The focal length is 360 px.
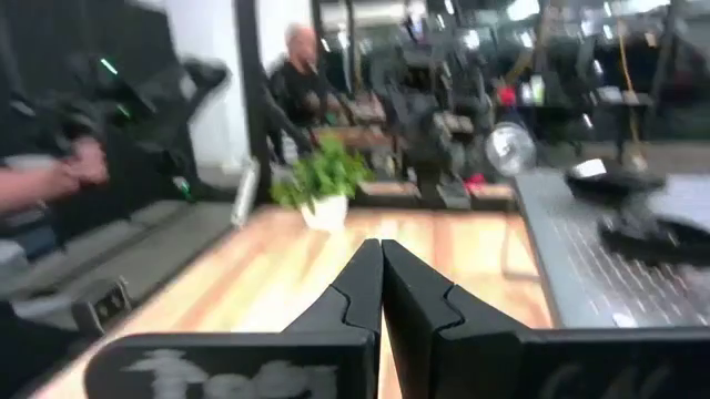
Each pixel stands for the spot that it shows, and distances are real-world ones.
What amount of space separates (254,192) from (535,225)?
61.4 centimetres

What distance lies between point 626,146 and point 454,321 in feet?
15.886

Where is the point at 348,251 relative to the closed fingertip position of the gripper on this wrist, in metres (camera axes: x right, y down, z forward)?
(-0.017, 0.068, 0.481)

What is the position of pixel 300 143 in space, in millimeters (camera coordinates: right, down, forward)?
(-113, -117, 772)

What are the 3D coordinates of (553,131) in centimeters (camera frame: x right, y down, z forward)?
(222.6, -74.4, 398.9)

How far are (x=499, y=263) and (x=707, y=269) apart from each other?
1.064 ft

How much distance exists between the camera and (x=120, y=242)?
2.682m

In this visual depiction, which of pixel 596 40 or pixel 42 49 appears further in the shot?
pixel 596 40

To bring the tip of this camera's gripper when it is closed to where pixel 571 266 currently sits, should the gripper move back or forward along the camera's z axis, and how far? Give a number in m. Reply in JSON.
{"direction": "forward", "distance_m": 0.122}

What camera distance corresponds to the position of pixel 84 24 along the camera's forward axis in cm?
261.8

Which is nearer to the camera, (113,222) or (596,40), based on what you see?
(113,222)

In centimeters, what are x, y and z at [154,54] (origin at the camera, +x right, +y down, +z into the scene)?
(-184.0, -133.1, 332.1)

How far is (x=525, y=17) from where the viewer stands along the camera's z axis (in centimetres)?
381.5

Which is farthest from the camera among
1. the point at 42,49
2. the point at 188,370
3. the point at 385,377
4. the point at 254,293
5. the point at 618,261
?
the point at 42,49

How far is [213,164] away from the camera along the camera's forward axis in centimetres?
397.9

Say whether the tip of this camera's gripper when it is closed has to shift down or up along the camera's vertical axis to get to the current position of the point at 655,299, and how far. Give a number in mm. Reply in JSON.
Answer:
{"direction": "down", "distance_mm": 36}

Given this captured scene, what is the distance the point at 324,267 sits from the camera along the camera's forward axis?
542 mm

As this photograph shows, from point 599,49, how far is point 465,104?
4410 millimetres

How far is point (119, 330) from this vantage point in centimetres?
41.8

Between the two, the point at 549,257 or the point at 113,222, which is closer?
the point at 549,257

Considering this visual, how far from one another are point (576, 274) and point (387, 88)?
367 mm

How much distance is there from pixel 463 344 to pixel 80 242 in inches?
124.79

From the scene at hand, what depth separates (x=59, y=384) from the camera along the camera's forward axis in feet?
1.132

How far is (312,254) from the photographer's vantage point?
0.586 metres

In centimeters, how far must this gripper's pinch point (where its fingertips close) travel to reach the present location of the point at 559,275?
16.6

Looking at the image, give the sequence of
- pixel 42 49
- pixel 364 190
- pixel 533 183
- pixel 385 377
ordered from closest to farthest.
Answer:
pixel 385 377, pixel 533 183, pixel 364 190, pixel 42 49

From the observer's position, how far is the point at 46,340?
0.408 meters
